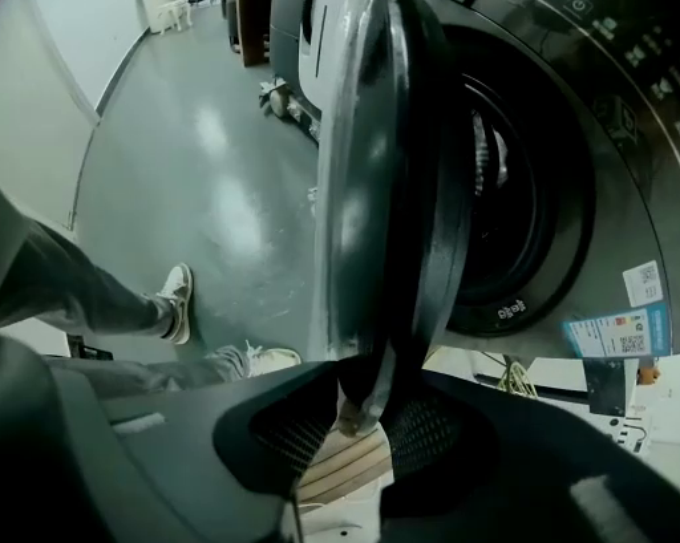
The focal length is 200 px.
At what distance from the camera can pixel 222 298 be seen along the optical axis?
662mm

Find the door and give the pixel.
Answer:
(373,174)

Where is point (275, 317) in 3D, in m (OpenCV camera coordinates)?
(-0.222, 0.159, 0.671)

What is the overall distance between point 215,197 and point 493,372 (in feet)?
5.72

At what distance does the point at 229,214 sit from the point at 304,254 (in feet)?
1.14

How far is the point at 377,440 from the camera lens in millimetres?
746

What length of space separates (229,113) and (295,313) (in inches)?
43.50

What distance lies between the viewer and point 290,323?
0.67 m

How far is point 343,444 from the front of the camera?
0.72 m

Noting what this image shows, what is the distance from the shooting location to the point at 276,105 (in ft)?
2.63

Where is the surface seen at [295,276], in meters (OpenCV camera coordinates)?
(-0.159, 0.019, 0.713)

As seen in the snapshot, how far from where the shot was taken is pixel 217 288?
66.6cm

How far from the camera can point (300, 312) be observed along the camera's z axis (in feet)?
2.25

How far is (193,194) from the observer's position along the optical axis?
2.388ft

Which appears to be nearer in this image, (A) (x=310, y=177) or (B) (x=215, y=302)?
(B) (x=215, y=302)

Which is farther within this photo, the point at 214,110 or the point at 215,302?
the point at 214,110

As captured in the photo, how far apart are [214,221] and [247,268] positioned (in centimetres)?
24.8

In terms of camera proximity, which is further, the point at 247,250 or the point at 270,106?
the point at 270,106
